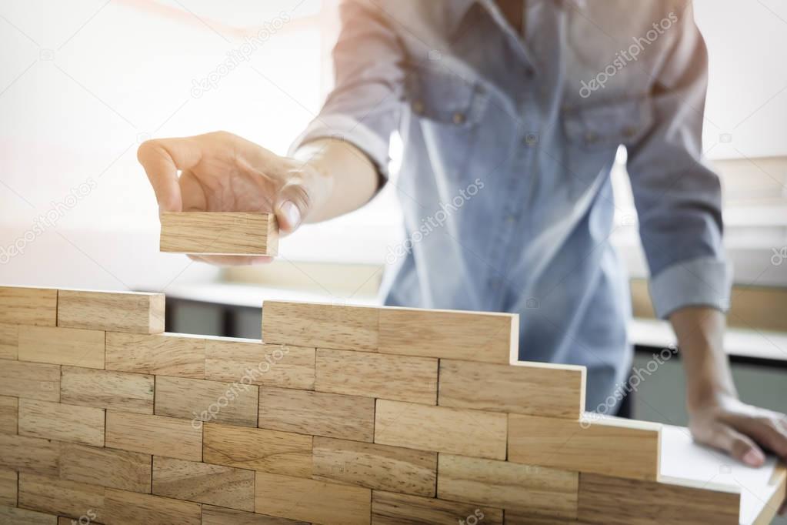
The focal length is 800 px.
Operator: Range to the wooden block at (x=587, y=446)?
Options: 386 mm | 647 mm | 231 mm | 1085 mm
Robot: 386 mm
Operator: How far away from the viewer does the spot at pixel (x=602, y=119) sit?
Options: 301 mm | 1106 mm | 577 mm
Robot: 577 mm
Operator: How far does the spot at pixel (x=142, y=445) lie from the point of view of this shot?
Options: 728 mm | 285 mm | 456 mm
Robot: 456 mm
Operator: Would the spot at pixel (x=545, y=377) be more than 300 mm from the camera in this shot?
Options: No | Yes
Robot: Yes
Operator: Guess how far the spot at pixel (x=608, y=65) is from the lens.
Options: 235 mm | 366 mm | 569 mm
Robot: 569 mm
